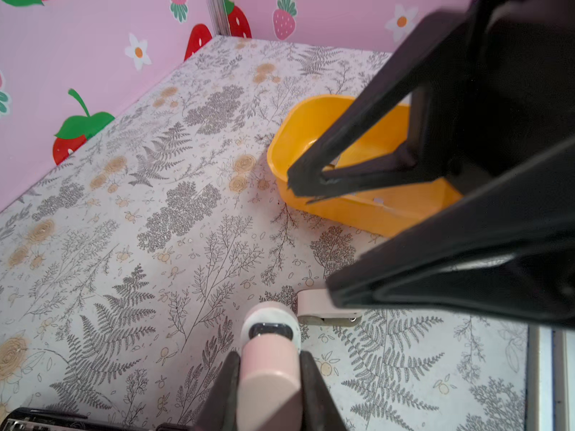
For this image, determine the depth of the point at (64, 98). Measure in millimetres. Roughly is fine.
It's roughly 441mm from the lens.
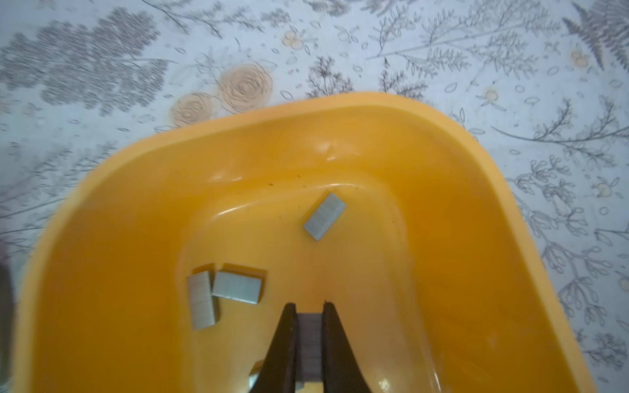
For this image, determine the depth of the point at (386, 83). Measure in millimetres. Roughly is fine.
It's roughly 163mm from the lens.
